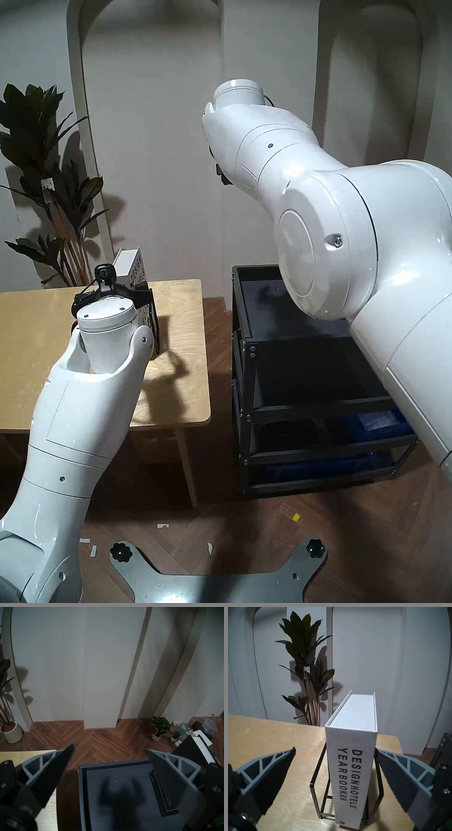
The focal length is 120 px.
Please report the distance between the lens and the rack at (313, 784).
Close to 0.6 feet.
What's the additional depth of pixel (426, 718) compared with pixel (289, 730)?
About 2.2 feet.
What depth would a depth sensor at the camera report for pixel (291, 707)?
It's about 6.0 feet away.
What distance is the table at (252, 740) from the camera at?
1.6 feet.
Checking: how far is pixel (396, 683) from my camera right now?
4.4 feet, roughly.
Give the 3D distance separating the rack at (313, 784) and pixel (426, 718).
The distance is about 4.9 feet.
